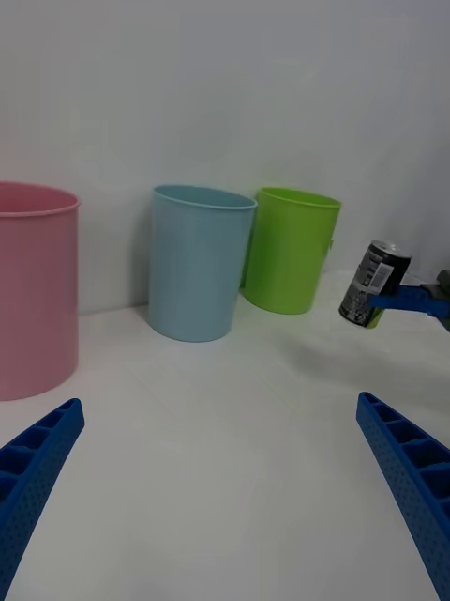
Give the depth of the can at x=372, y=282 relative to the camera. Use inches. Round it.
18 inches
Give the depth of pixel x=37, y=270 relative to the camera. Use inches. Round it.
14 inches
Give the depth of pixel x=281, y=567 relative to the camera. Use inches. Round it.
12 inches
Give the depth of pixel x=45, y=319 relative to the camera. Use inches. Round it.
15 inches
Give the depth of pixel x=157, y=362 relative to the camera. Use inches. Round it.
20 inches
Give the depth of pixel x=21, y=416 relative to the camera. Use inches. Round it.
15 inches
